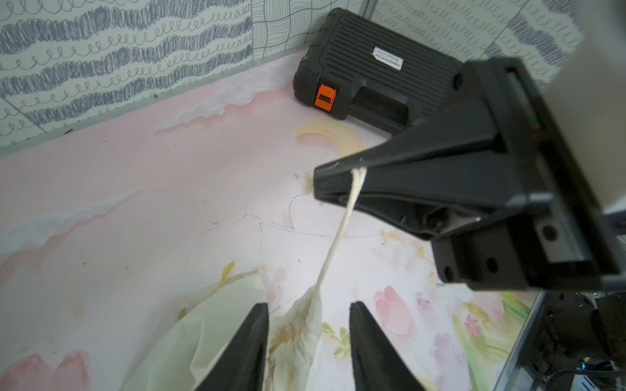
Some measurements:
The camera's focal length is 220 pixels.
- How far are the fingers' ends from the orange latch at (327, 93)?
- 42.1 cm
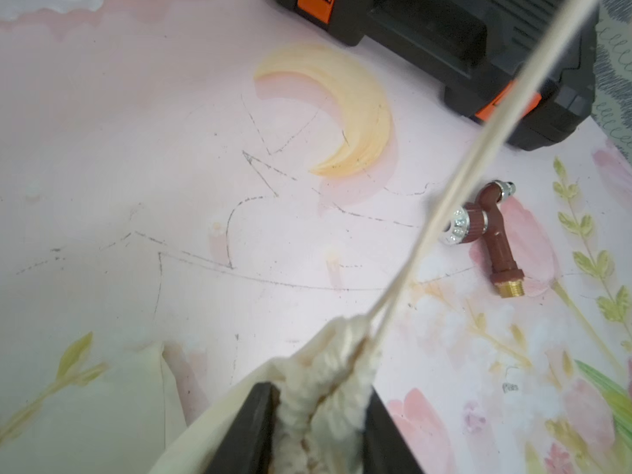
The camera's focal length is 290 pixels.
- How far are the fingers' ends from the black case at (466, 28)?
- 35.8 cm
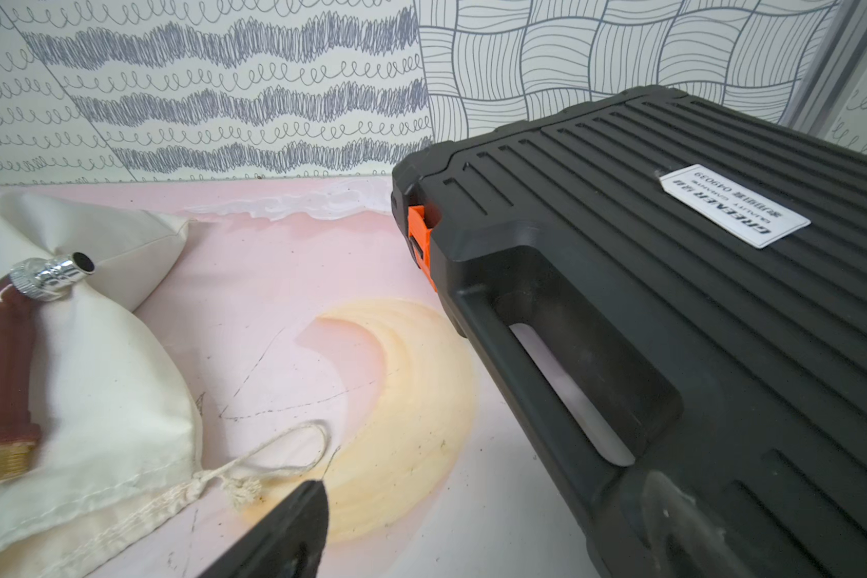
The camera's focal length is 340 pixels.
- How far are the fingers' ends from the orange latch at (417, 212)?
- 16.9 cm
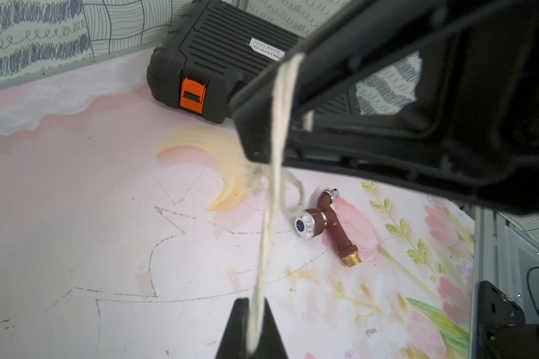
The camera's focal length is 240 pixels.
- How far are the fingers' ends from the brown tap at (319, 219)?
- 25.2 cm
